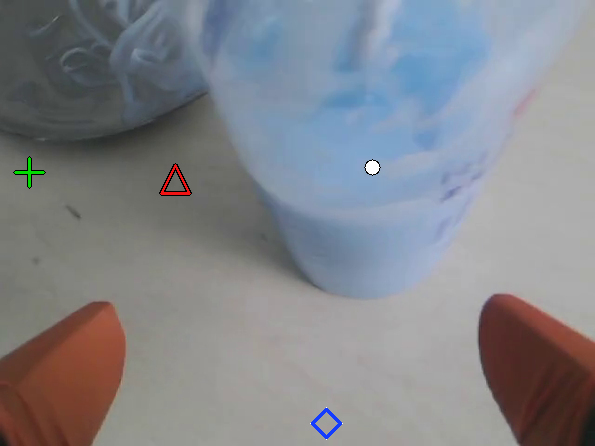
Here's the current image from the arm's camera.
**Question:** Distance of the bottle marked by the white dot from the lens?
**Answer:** 10.0 cm

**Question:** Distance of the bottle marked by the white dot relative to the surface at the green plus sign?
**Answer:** 26.3 cm

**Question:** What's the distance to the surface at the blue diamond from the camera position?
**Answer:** 21.0 cm

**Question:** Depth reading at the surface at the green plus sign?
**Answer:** 28.8 cm

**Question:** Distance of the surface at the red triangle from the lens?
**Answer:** 27.1 cm

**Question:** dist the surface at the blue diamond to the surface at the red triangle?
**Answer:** 15.5 cm

